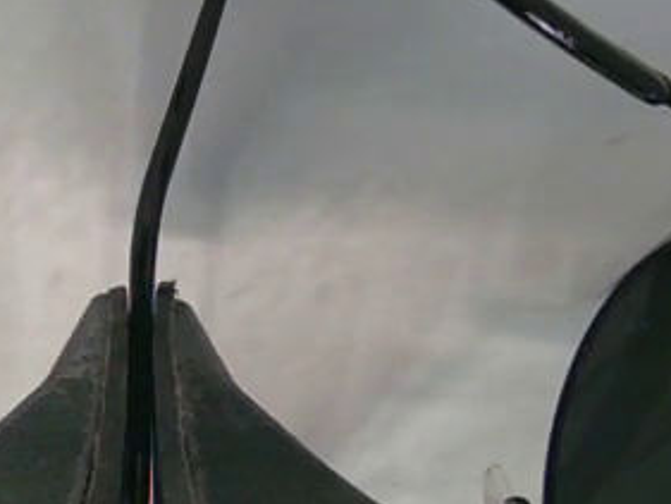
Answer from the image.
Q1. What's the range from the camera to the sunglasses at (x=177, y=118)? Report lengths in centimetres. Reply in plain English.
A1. It's 15.1cm away.

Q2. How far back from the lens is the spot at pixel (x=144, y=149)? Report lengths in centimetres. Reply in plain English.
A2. 15.4cm.

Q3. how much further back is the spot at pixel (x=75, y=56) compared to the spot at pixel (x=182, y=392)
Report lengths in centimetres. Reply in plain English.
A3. About 4.1cm.

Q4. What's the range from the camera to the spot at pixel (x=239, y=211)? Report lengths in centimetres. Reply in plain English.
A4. That's 16.1cm.

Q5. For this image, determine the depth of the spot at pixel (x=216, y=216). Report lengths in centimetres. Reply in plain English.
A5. About 16.1cm from the camera.

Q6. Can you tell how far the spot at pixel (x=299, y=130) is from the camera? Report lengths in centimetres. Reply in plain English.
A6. Its depth is about 15.4cm.

